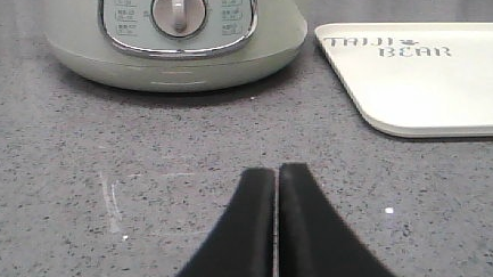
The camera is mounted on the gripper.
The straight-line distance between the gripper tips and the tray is 17.0 inches.
